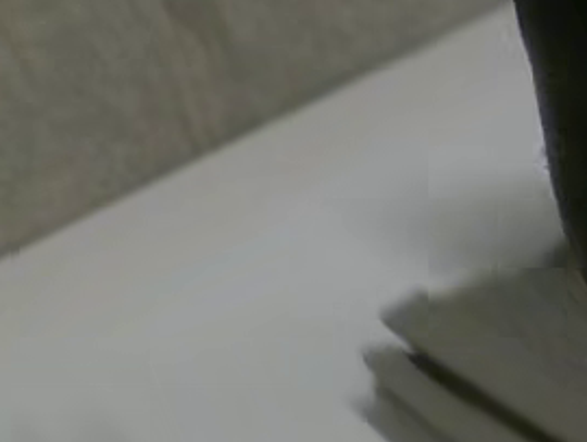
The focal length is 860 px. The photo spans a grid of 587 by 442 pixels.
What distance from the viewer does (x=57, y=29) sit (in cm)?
60.0

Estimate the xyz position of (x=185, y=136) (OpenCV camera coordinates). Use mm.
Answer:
(-85, -67, 667)

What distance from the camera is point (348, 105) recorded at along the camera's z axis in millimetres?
683

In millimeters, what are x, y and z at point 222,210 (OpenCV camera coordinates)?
(-49, -8, 577)

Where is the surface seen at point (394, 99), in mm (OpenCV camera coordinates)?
(75, -94, 671)

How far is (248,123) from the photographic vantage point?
2.270 ft

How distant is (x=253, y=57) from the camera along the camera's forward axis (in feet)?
2.249

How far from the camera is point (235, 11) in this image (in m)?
0.670

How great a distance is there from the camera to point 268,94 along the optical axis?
69.8 cm

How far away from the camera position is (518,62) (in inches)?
26.50

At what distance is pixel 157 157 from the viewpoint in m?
0.658

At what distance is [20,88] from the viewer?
59.4 centimetres
